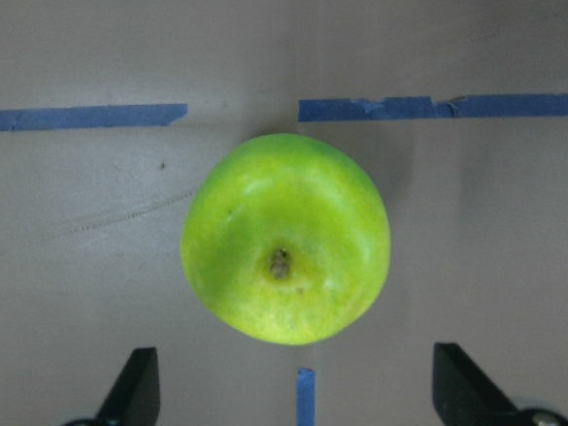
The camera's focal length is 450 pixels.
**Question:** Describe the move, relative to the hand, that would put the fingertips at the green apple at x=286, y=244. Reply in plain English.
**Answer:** 0.002 metres to the left, 0.040 metres up and 0.003 metres forward to reach the green apple at x=286, y=244.

